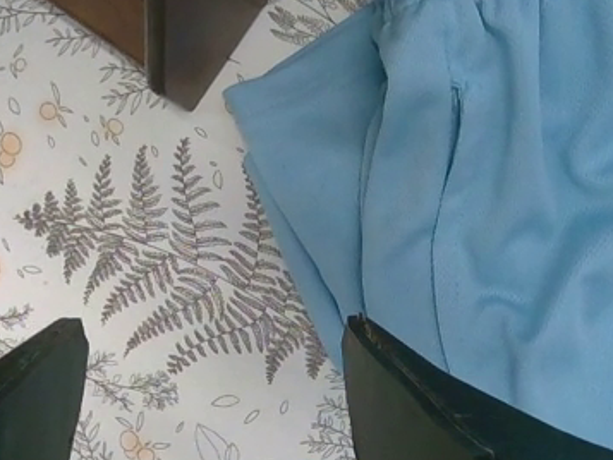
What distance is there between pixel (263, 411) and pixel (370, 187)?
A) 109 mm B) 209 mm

A) 109 mm

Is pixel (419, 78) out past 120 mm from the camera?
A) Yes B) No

A) Yes

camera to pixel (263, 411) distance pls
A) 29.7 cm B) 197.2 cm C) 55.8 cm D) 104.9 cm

A) 29.7 cm

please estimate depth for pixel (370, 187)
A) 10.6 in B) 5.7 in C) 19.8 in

A) 10.6 in

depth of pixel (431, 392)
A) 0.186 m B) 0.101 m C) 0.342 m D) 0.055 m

B) 0.101 m

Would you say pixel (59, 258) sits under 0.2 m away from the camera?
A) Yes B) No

B) No

